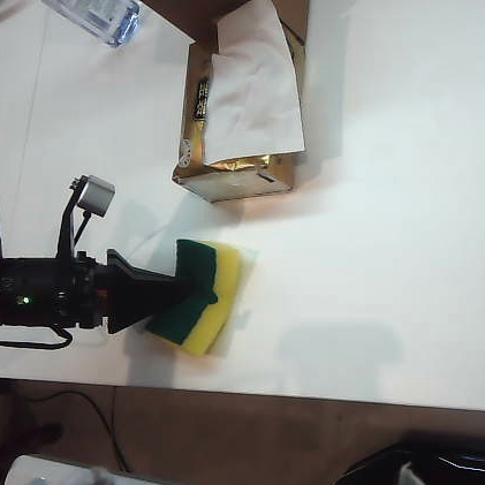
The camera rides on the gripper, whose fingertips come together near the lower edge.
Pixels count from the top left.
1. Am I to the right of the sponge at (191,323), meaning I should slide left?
yes
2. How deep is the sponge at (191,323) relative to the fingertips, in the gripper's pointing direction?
about 31.4 cm
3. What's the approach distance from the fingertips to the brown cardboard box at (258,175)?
about 34.9 cm
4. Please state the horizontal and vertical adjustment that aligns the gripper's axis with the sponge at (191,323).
10.2 cm left, then 20.1 cm down
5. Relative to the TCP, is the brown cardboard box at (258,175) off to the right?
no
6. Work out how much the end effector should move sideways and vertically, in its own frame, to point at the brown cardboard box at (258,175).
3.9 cm left, then 7.5 cm down
